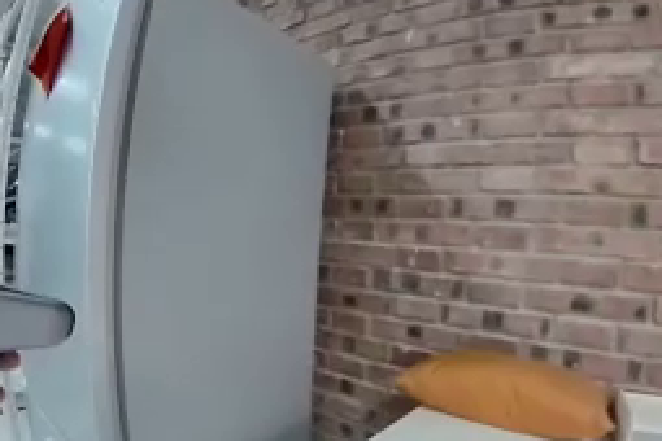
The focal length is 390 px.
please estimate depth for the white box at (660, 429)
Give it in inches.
Around 19.2in
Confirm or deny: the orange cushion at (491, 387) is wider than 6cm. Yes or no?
Yes
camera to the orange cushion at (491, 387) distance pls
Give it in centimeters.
Around 63.5cm
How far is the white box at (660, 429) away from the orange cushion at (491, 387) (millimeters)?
Around 277mm
